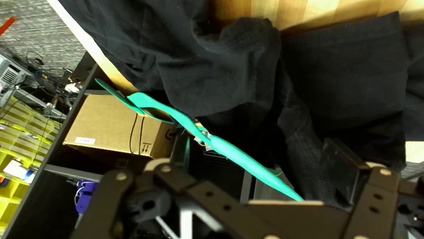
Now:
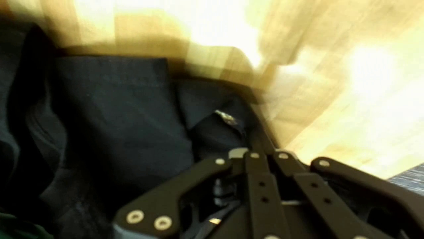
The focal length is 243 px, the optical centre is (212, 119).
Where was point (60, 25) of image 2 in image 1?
[289, 14]
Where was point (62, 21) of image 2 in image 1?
[291, 10]
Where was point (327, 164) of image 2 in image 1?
on the gripper
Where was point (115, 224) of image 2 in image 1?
on the gripper
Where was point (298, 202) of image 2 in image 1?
on the gripper
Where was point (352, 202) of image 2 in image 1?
on the gripper
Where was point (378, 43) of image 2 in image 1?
out of view
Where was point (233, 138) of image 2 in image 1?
out of view
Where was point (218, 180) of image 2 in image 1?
on the gripper
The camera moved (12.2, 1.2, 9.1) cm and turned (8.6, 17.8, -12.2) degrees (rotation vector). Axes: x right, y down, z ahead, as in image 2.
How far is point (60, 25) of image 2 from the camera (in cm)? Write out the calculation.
Match in image 1: (289, 14)
Lens distortion: small
Corrected for the turn = (289, 14) rotated by (-8.6, -17.8, 12.2) degrees = (224, 68)
Disparity in x = 224 − 60 = 164 px
Pixels from centre = 224 − 212 = 12 px
Depth = (focal length × move right − pixels from centre × move ahead) ÷ disparity = (243 × 12.2 − 12 × 9.1) ÷ 164 = (2964.6 − 109.2) ÷ 164 = 2855.4 ÷ 164 = 17.4 cm
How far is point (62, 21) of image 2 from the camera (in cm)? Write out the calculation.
Match in image 1: (291, 10)
Lens distortion: small
Corrected for the turn = (291, 10) rotated by (-8.6, -17.8, 12.2) degrees = (227, 66)
Disparity in x = 227 − 62 = 165 px
Pixels from centre = 227 − 212 = 15 px
Depth = (focal length × move right − pixels from centre × move ahead) ÷ disparity = (243 × 12.2 − 15 × 9.1) ÷ 165 = (2964.6 − 136.5) ÷ 165 = 2828.1 ÷ 165 = 17.1 cm
